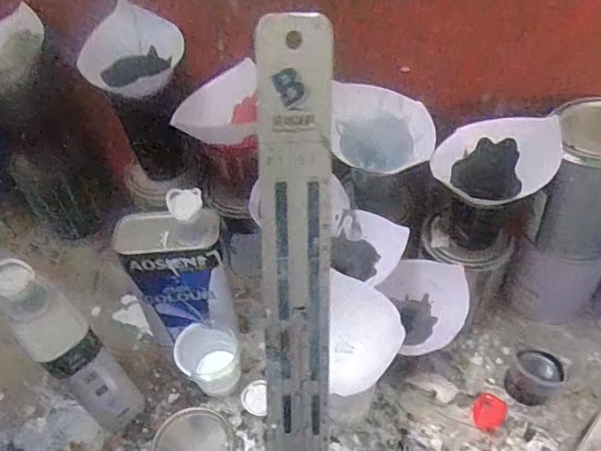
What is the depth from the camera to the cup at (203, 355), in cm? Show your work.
Opposite edges: (207, 323), (207, 394)
Physical size across the line of sight ≈ 8.7 cm
Size in pixels = 394 − 323 = 71 px
Focal length ≈ 540 px
Depth = focal length × physical size / size in pixels = 540 × 8.7 / 71 = 66.2 cm
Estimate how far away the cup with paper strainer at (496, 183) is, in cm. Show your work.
Opposite edges: (484, 120), (484, 250)
Physical size across the line of sight ≈ 14.0 cm
Size in pixels = 250 − 120 = 130 px
Depth = focal length × physical size / size in pixels = 540 × 14.0 / 130 = 58.2 cm
